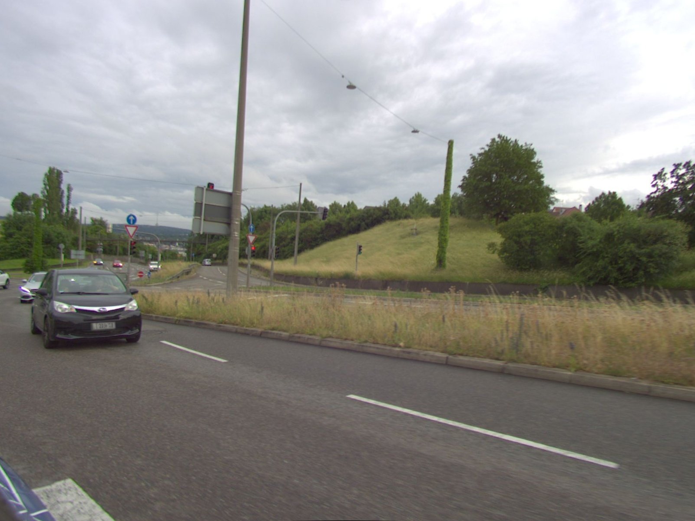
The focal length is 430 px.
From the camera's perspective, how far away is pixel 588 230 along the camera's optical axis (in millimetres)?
28283

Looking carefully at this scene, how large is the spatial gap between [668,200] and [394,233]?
3235 centimetres

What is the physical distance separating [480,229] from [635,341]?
3981 centimetres

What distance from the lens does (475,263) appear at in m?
35.1

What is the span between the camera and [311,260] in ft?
192

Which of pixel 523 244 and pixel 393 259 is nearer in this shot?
pixel 523 244

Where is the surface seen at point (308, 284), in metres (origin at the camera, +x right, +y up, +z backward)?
(-4.02, -2.34, -44.24)

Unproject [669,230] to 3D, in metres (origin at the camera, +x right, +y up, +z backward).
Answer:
(17.96, 1.64, -24.17)

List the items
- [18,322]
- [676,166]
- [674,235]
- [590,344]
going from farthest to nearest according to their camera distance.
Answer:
[676,166] → [674,235] → [18,322] → [590,344]

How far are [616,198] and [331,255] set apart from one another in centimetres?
4319

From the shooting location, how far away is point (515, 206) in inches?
1721

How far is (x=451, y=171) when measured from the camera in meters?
34.4

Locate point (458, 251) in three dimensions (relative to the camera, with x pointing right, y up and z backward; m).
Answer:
(10.09, 0.81, -39.58)

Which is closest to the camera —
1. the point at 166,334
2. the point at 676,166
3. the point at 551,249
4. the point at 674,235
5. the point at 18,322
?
the point at 166,334

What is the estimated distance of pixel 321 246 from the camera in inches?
2807

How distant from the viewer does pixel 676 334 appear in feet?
22.3

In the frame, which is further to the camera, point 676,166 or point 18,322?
point 676,166

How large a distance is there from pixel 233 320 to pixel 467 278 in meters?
23.1

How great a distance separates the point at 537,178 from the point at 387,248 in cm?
1698

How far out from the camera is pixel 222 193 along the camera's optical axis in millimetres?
15433

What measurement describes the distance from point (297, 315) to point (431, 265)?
88.1 ft

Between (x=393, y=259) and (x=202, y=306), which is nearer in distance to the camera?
(x=202, y=306)

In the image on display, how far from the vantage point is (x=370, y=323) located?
33.0 ft
